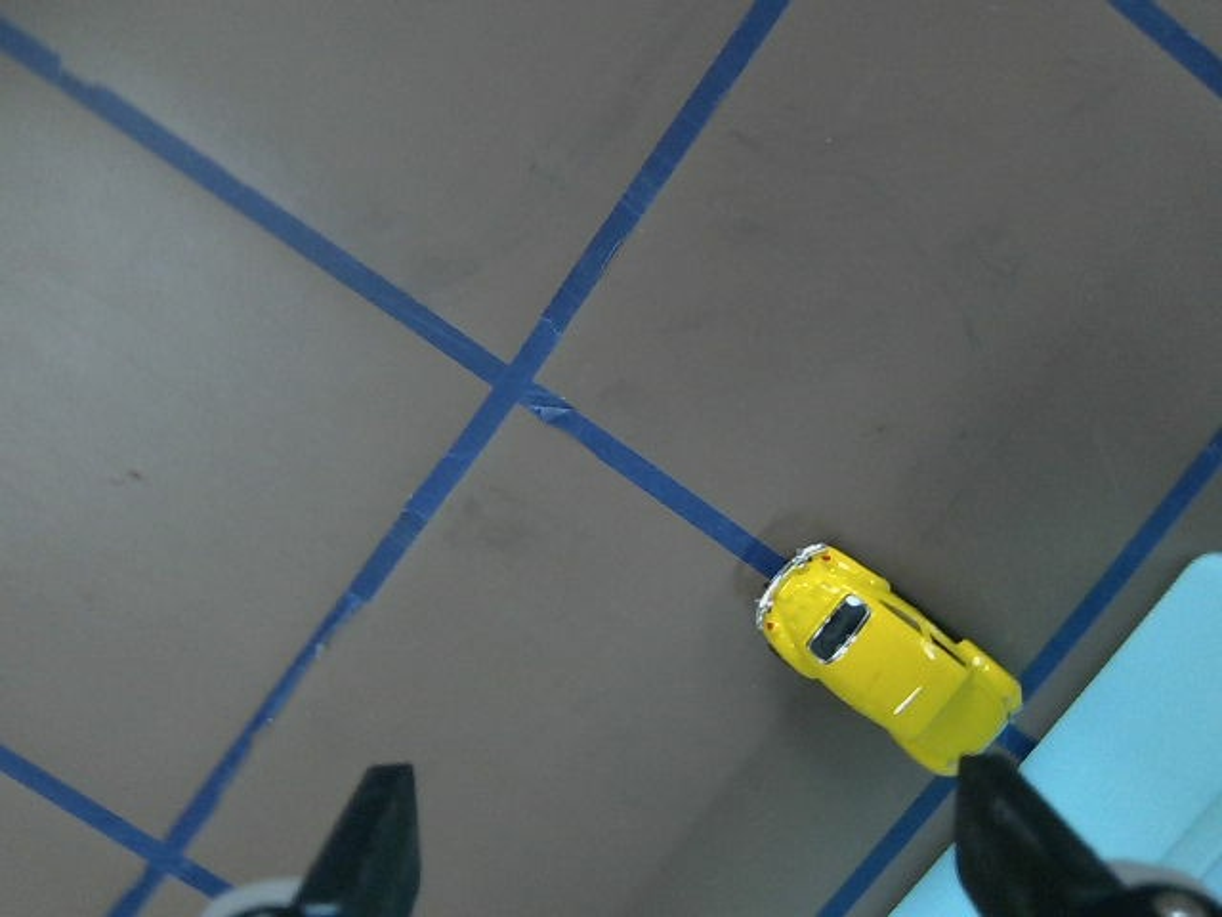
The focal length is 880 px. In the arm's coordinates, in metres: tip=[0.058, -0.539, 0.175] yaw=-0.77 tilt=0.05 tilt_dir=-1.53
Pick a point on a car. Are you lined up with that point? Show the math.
Car: pixel (833, 619)
Where the gripper would land: (631, 549)
Gap right in the image ~ 0.071 m
Gap up in the image ~ -0.022 m
Image right, in the arm's axes = (cos(yaw), sin(yaw)) = (cos(-0.77), sin(-0.77)) = (0.718, -0.696)
Image up, in the arm's axes = (-sin(yaw), cos(yaw)) = (0.696, 0.718)
Move = gap right * image right + gap up * image up = 0.071 * (0.718, -0.696) + (-0.022) * (0.696, 0.718) = (0.036, -0.065) m
Target = tip + move = (0.058, -0.539) + (0.036, -0.065) = (0.094, -0.604) m
Distance to move = sqrt(0.036**2 + (-0.065)**2) = 0.074 m
Lined up (within 0.02 m)? 0.074 >= 0.02, so no
